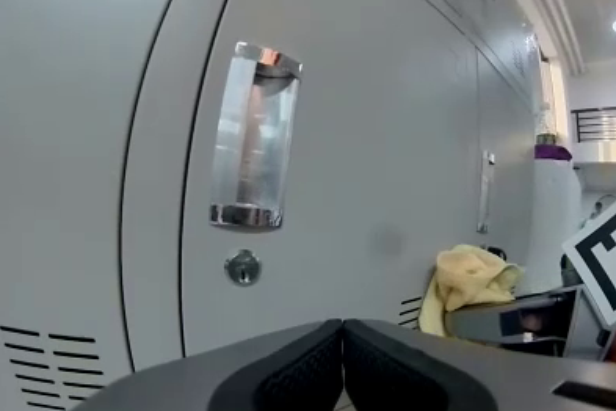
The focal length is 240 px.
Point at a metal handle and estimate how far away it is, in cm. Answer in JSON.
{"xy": [264, 77], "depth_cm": 12.7}
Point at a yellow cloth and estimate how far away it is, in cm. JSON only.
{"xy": [469, 270], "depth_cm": 19.4}
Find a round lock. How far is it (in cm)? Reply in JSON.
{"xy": [243, 267], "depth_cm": 12.9}
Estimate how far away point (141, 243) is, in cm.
9.9
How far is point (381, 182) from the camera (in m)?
0.180
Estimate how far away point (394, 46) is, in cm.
18.0
